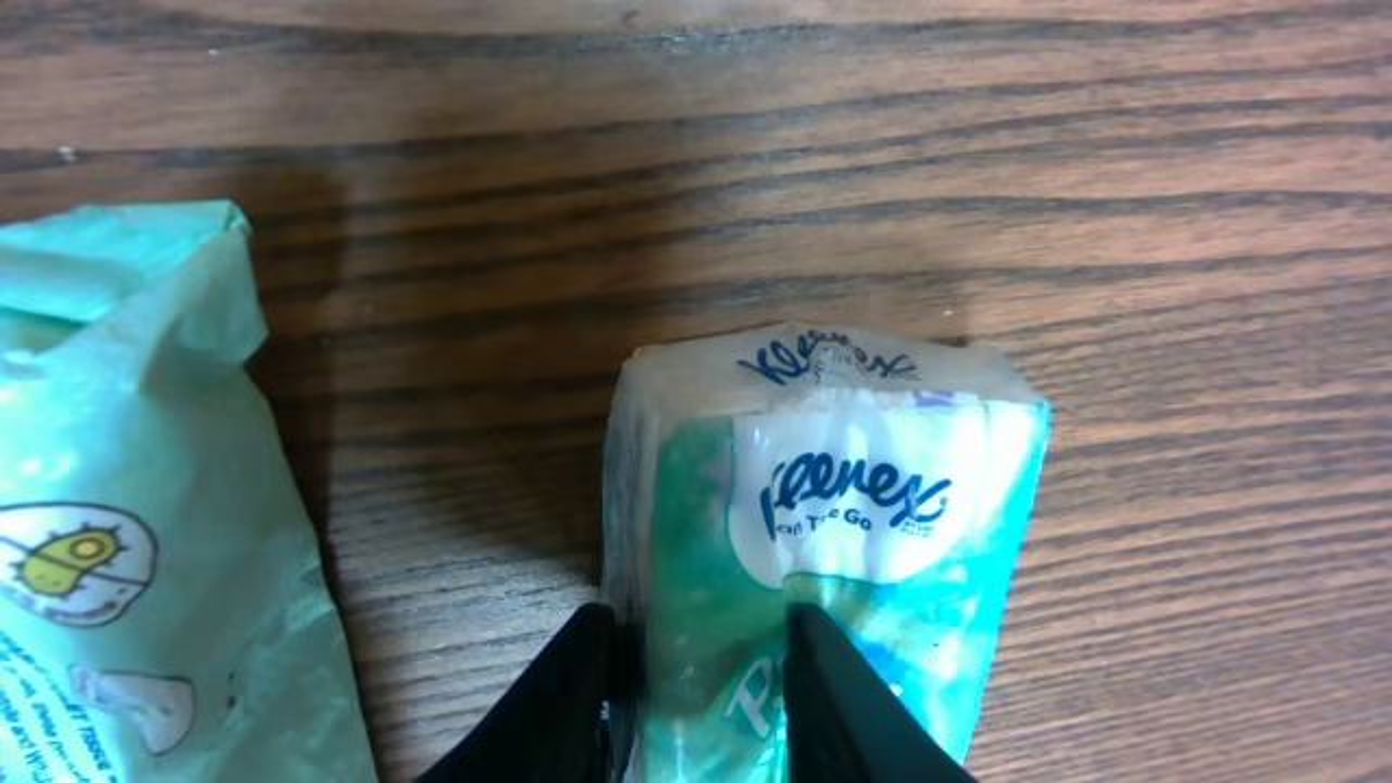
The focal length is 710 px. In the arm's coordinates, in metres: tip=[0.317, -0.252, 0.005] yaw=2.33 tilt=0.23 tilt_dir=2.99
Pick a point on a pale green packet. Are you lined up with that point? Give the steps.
Pale green packet: at (177, 673)
Spot straight below the gripper: (691, 643)
Gap right in the image ≈ -0.051 m
Gap up in the image ≈ 0.016 m (measured parallel to the ground, though from here the point appears below the landing spot)
Image right, in the arm's axes = (cos(yaw), sin(yaw)) = (cos(2.33), sin(2.33)) = (-0.688, 0.725)
Image up, in the arm's axes = (-sin(yaw), cos(yaw)) = (-0.725, -0.688)
Move = gap right * image right + gap up * image up = -0.051 * (-0.688, 0.725) + 0.016 * (-0.725, -0.688) = (0.023, -0.048) m
Target = tip + move = (0.317, -0.252) + (0.023, -0.048) = (0.340, -0.300) m
Length of the move = sqrt(0.023^2 + (-0.048)^2) = 0.053 m
Lined up (within 0.02 m)? 0.053 >= 0.02, so no
